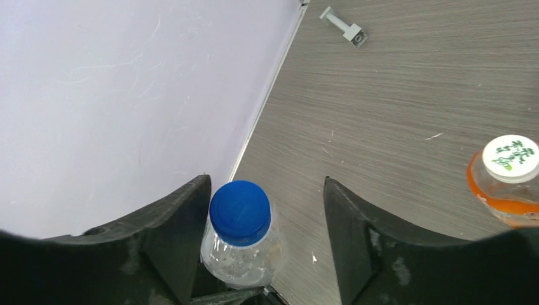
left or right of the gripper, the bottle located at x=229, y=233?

Left, that's it.

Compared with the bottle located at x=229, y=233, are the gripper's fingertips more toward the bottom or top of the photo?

The gripper's fingertips are closer to the top edge than the bottle located at x=229, y=233.

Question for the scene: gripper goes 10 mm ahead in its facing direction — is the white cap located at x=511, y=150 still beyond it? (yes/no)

Yes

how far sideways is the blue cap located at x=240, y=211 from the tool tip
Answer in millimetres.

About 11 mm left.

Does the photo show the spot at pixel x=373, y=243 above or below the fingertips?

The spot at pixel x=373, y=243 appears below the fingertips in the photo.

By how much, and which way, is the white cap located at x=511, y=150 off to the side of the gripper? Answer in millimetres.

Close to 163 mm right.

